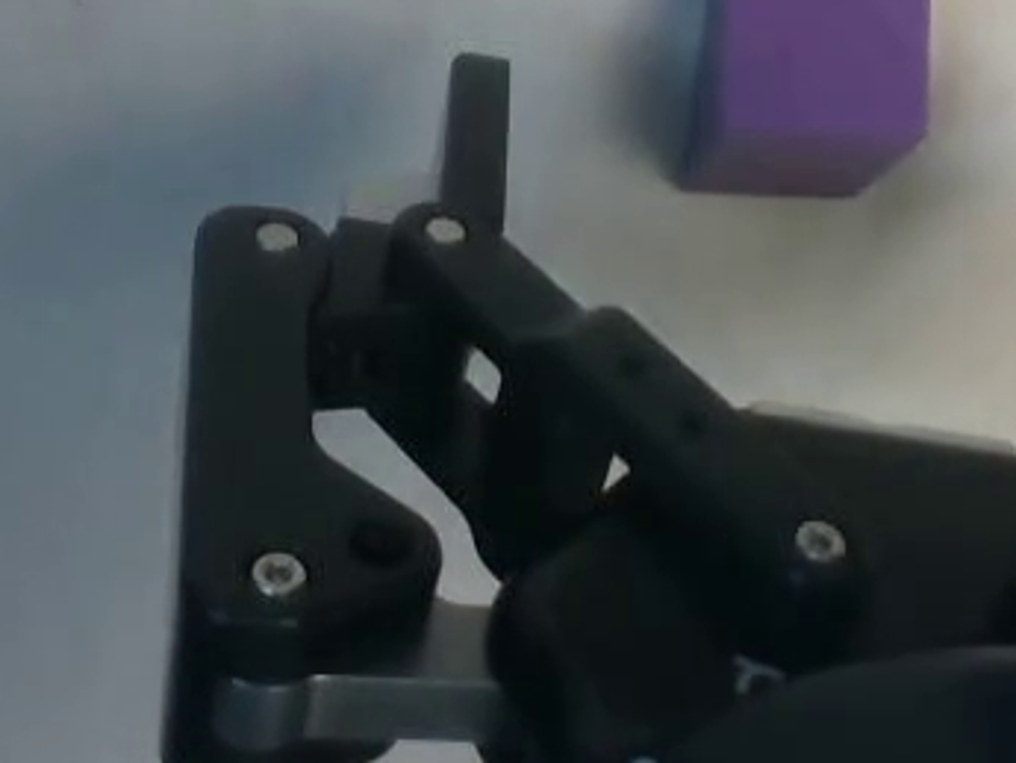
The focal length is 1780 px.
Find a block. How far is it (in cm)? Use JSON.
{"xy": [817, 45], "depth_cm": 24.6}
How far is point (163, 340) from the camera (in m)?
0.300
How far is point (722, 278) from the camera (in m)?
0.297
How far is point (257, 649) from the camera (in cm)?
14.0
